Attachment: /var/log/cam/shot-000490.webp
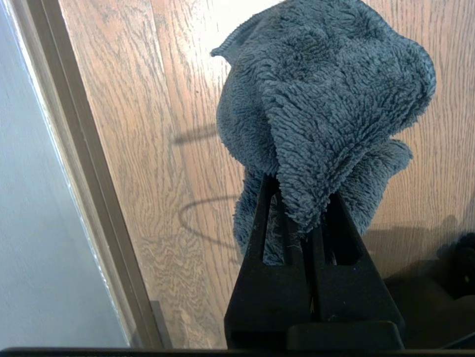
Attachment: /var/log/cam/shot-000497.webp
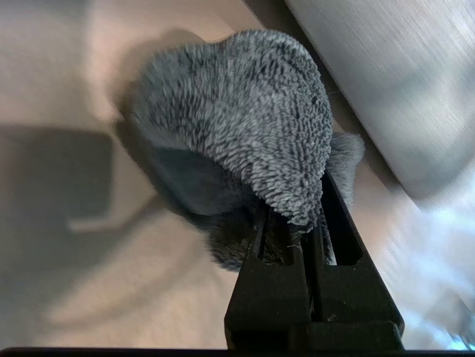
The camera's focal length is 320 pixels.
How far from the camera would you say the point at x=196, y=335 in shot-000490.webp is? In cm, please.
Approx. 65.3 cm.
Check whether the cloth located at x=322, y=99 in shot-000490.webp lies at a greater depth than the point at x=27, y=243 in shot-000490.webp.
No.
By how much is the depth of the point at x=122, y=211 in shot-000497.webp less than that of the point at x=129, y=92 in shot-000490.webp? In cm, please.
28.9 cm.
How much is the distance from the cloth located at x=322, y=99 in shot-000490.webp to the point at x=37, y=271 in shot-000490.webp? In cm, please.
Approx. 42.5 cm.
